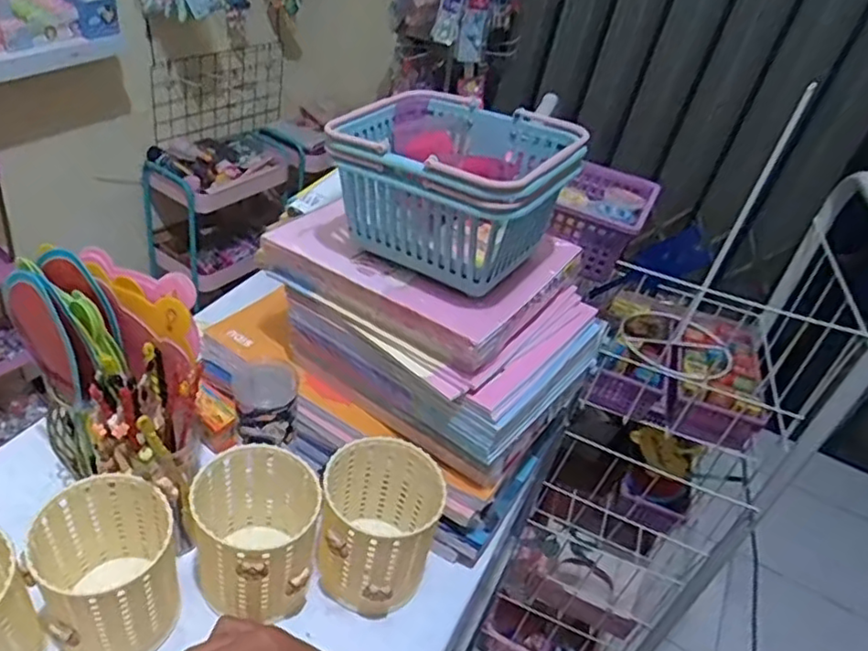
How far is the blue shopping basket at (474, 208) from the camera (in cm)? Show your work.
Endpoints: (325, 147), (587, 147)
Physical size ≈ 19.3 cm
Size in the image = 587 - 325 = 262 px
Focal length ≈ 630 px
Distance = focal length · physical size / size in the image = 630 · 19.3 / 262 = 46.4 cm
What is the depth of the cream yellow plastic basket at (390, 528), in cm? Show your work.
Endpoints: (381, 436), (381, 618)
Physical size ≈ 13.3 cm
Size in the image = 618 - 436 = 182 px
Distance = focal length · physical size / size in the image = 630 · 13.3 / 182 = 46.0 cm
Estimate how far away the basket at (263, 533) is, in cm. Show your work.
Endpoints: (254, 443), (254, 620)
Physical size ≈ 12.6 cm
Size in the image = 620 - 443 = 177 px
Distance = focal length · physical size / size in the image = 630 · 12.6 / 177 = 44.8 cm
